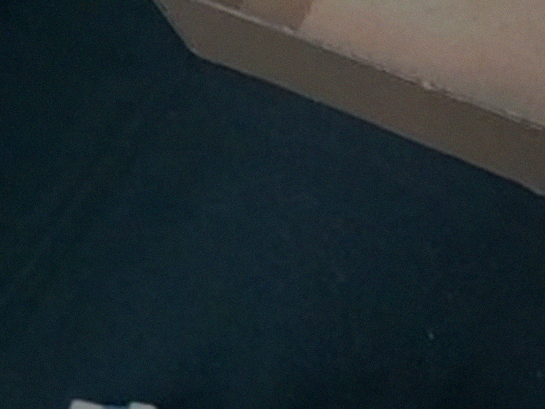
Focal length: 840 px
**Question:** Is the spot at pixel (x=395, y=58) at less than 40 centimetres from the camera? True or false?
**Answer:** true

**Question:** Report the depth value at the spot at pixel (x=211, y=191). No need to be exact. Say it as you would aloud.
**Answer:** twenty-four centimetres

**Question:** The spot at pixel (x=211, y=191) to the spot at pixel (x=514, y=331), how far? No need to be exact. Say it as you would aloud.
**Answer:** nine centimetres

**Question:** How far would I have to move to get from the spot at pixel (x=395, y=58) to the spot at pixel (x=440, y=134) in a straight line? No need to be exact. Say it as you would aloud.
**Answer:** three centimetres

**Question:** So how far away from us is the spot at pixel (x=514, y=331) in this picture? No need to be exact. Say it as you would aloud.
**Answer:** twenty centimetres

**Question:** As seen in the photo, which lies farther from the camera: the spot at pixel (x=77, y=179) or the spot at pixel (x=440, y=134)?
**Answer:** the spot at pixel (x=77, y=179)

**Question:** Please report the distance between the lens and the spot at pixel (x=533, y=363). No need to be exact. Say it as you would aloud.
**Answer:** twenty centimetres

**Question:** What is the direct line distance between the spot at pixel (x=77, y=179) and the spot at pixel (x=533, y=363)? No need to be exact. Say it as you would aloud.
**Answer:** fourteen centimetres

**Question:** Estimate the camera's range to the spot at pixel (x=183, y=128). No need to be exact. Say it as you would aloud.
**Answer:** twenty-five centimetres

